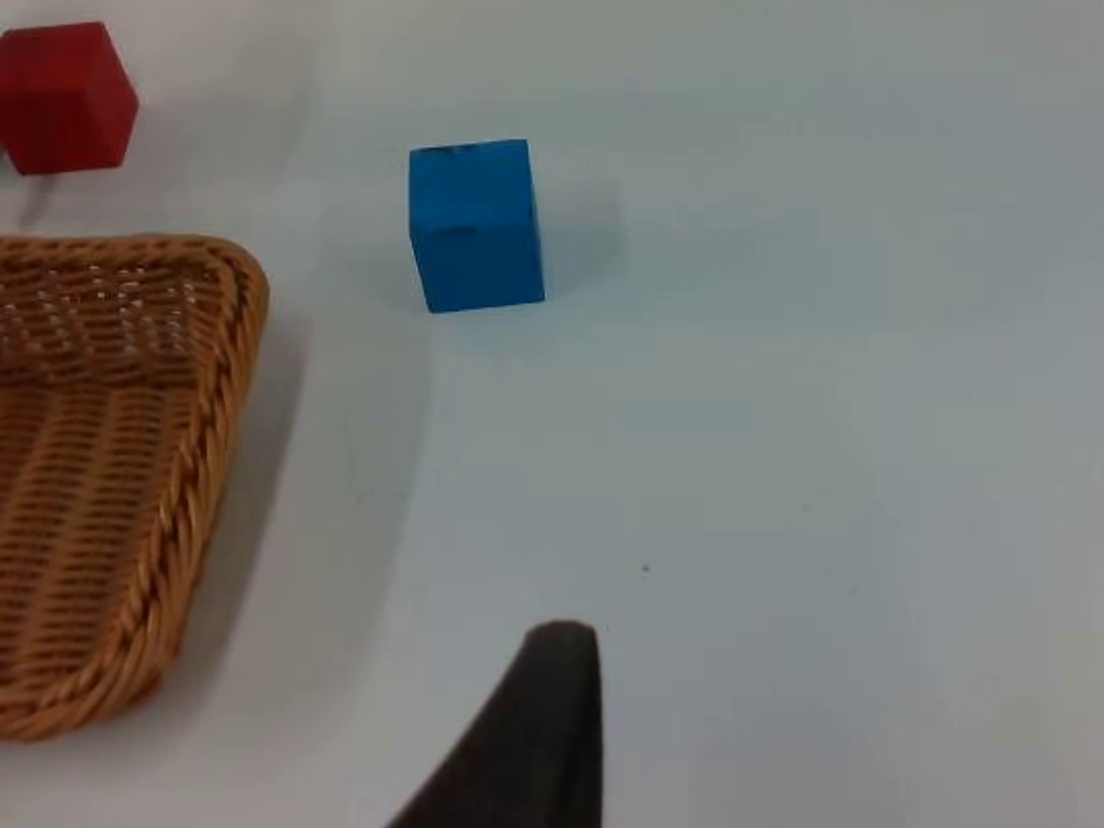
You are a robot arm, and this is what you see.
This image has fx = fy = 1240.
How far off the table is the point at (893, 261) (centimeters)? 0.0 centimeters.
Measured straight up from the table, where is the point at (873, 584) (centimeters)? 0.0 centimeters.
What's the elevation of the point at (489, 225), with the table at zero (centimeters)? 4.7 centimeters.
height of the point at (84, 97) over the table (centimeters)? 4.0 centimeters.
